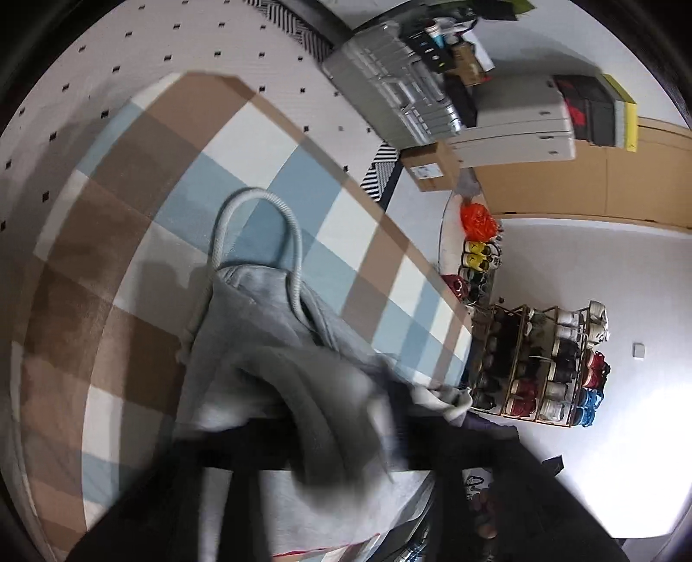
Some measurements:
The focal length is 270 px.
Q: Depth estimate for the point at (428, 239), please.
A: Approximately 43.6 inches.
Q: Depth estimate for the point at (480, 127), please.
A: Approximately 30.7 inches.
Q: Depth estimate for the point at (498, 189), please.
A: Approximately 59.0 inches.
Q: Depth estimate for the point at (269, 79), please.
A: Approximately 20.3 inches.
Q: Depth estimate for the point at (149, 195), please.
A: Approximately 4.1 inches.
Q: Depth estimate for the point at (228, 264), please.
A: Approximately 5.6 inches.
